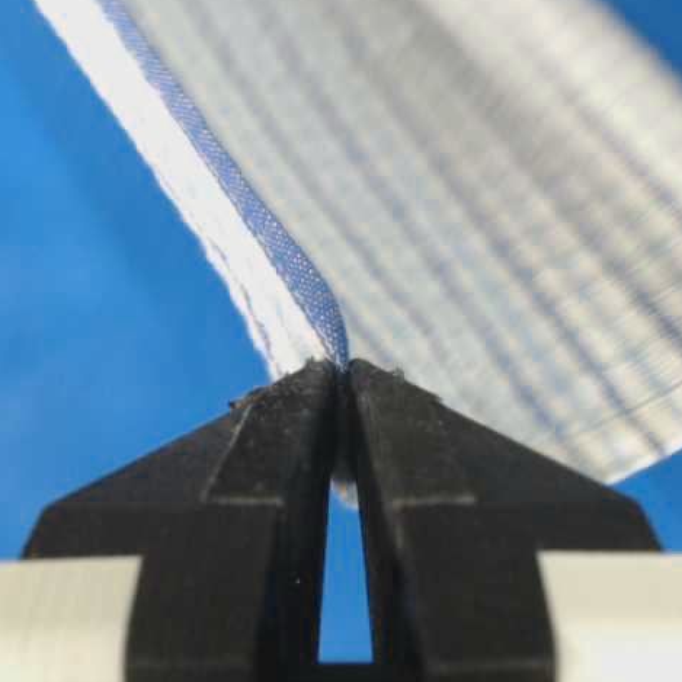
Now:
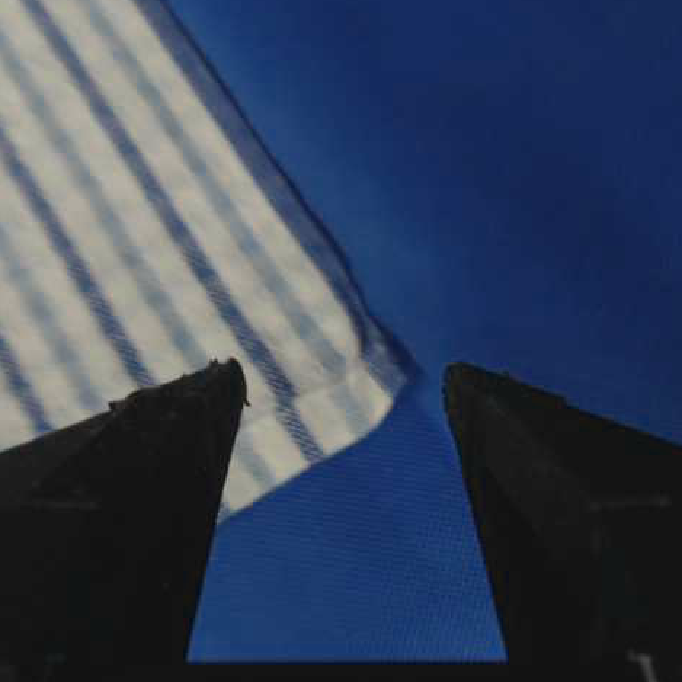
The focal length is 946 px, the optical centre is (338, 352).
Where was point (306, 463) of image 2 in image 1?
hidden
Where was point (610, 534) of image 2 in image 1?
on the gripper
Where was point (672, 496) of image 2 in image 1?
on the gripper
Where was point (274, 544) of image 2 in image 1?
hidden
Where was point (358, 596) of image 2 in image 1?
hidden
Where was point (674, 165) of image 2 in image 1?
out of view
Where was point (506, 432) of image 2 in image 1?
on the gripper
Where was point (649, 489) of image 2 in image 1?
on the gripper
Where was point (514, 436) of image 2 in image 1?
on the gripper
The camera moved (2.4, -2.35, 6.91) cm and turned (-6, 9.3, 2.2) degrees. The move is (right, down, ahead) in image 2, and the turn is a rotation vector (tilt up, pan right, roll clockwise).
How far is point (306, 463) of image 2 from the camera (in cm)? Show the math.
Same point in image 1: hidden, so can't triangulate
Depth ≈ 23.4 cm
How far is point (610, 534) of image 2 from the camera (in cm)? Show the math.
Same point in image 1: it moves with the camera, so can't triangulate
Depth ≈ 8.8 cm
